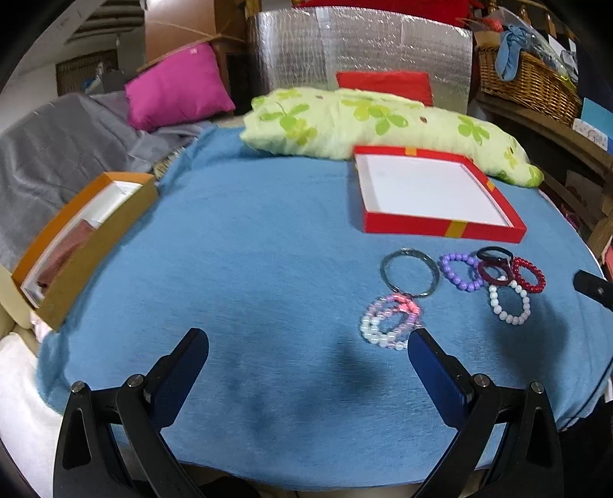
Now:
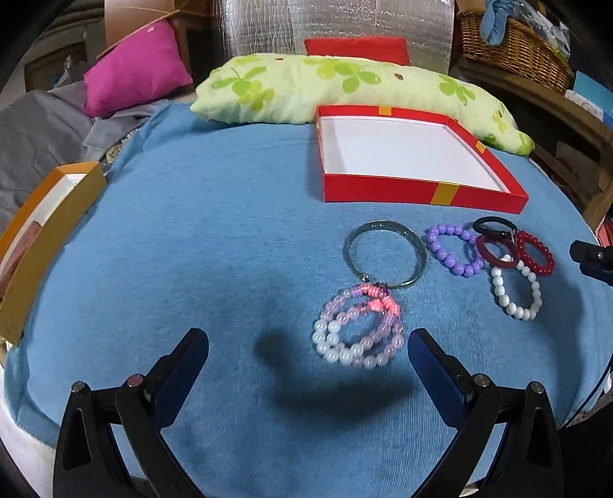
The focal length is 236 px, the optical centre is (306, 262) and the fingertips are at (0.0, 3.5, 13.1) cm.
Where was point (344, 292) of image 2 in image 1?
[381, 298]
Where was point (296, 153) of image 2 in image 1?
[338, 188]
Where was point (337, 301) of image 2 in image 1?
[376, 304]
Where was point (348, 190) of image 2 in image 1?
[383, 225]
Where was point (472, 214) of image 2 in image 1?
[478, 244]
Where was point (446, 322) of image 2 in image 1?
[452, 324]
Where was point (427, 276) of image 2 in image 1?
[439, 289]
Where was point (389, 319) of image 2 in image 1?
[413, 317]
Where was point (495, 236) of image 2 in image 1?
[494, 261]
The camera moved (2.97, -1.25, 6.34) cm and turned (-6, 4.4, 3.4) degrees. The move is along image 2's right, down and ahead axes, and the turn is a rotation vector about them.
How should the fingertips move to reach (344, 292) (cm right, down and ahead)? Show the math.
Match in image 1: (381, 298)
Lens distortion: small
Corrected for the turn = (381, 298) rotated by (6, -4.4, -3.4) degrees = (362, 269)
Shift in y = 269 − 292 = -23 px
Pixels from centre = 269 − 262 = 7 px
Depth = (focal length × move down − pixels from centre × move ahead) / shift = (236 × (-1.25) − 7 × 6.34) / (-23) = (-295 − 44.38) / (-23) = -339.38 / (-23) = 14.8 cm
Right of the camera = (x − centre x) × depth / focal length = (344 − 306) × 14.8 / 236 = 2.4 cm
Down from the camera = (y − centre y) × depth / focal length = (292 − 262) × 14.8 / 236 = 1.9 cm
From the fingertips = (right, down, depth) − fingertips = (2.4, 1.9, 14.8) − (0.0, 3.5, 13.1) = (2.4, -1.6, 1.7) cm
If I closed now, would that point be between the fingertips? no
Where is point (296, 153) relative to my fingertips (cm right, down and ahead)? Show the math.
Match in image 1: (338, 188)
Lens distortion: too large to triangulate
Depth ≈ 29.5 cm
Right of the camera ≈ -1.3 cm
Down from the camera ≈ -14.9 cm
From the fingertips = (right, down, depth) − fingertips = (-1.3, -14.9, 29.5) − (0.0, 3.5, 13.1) = (-1.3, -18.4, 16.4) cm
If I closed now, would that point be between the fingertips? no
